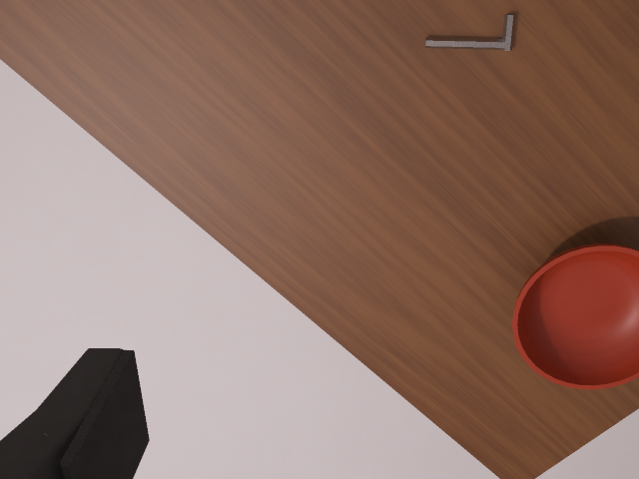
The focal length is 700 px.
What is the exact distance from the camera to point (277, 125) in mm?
400

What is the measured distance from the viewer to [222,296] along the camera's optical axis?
17.78 inches

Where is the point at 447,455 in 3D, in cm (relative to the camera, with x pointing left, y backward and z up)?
(-8.9, -48.4, -15.1)

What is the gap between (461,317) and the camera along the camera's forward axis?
43.7 cm

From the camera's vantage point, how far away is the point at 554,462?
475mm

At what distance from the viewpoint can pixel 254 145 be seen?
1.333ft

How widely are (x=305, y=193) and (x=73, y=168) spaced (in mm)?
140

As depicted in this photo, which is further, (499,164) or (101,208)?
(101,208)

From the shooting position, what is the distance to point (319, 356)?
462 mm

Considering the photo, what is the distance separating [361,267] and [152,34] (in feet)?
0.591

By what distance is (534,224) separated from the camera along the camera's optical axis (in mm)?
405

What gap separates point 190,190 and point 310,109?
0.089 meters

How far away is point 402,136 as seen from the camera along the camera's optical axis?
393 mm

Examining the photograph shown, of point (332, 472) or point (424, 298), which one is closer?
point (424, 298)

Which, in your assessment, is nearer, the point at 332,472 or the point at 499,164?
the point at 499,164

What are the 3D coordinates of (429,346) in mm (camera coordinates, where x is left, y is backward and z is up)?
(-71, -448, -69)

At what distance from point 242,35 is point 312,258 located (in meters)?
0.138
